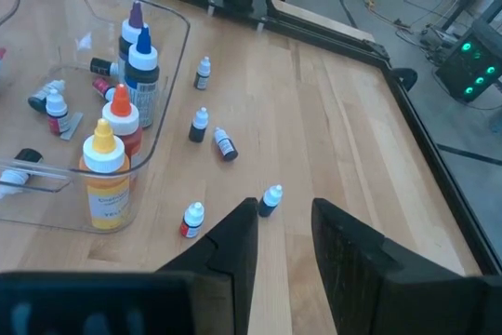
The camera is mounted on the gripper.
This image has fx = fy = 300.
Prompt: Operator check: the small dark bottle at x=223, y=140 left or right of TCP? Reply in plain English.
Response: Left, no doubt.

Prompt: How far away along the pointing direction is the small dark bottle at x=223, y=140 from the gripper fingertips? A rough figure will do. Reply in plain English.
Response: 26 cm more.

Prompt: Robot, how far are your fingertips from the tiny bottle at x=201, y=119? A rough figure will do. Reply in plain English.
Response: Around 27 cm, I'd say.

